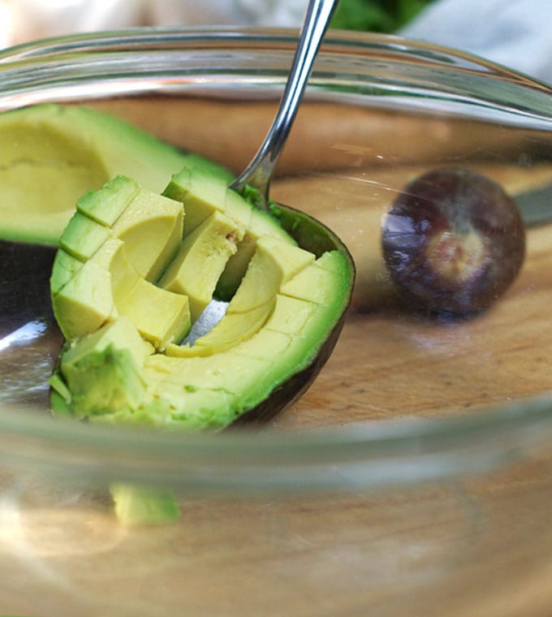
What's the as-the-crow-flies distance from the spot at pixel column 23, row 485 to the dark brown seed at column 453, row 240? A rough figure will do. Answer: 14 cm or so.
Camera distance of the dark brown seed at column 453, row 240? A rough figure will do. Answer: I'd say 38 cm.
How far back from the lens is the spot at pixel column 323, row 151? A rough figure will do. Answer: Looks like 40 cm.
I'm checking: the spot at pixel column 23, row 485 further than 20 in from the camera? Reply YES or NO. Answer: NO.
